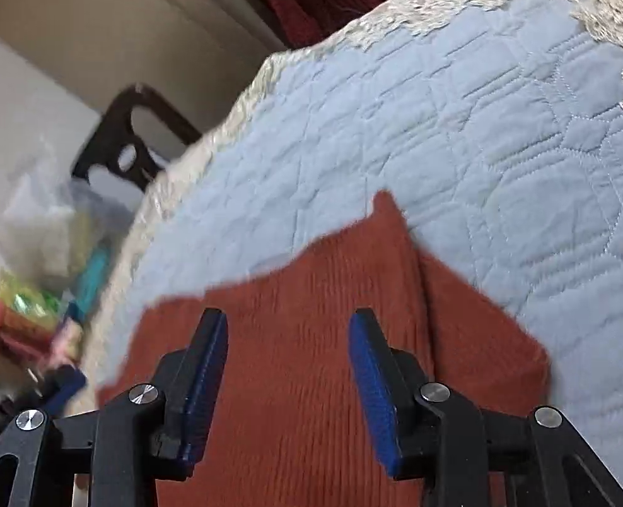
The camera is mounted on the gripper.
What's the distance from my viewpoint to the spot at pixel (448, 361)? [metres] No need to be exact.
Approximately 0.14 metres.
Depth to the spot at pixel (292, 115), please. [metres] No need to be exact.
Approximately 0.38 metres.
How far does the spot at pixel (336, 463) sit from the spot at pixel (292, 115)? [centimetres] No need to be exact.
Approximately 33 centimetres.
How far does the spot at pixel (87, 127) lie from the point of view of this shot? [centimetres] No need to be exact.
Approximately 113 centimetres.
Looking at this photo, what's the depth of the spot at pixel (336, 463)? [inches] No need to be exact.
Approximately 6 inches.
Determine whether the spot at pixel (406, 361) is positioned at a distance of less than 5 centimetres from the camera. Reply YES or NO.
NO.
